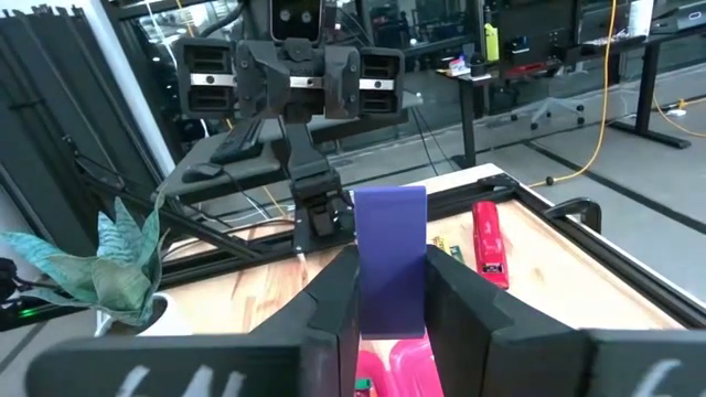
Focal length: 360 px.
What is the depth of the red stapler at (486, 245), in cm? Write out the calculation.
Real span ≈ 4.3 cm
Edges: (474, 247), (504, 244)
Span in the image = √((504 − 474)² + (247 − 244)²) = 30 px
Distance = focal length × real span ÷ span in the image = 360 × 4.3 ÷ 30 = 51.6 cm
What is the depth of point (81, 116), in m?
2.53
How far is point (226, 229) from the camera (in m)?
0.74
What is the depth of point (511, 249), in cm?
55.0
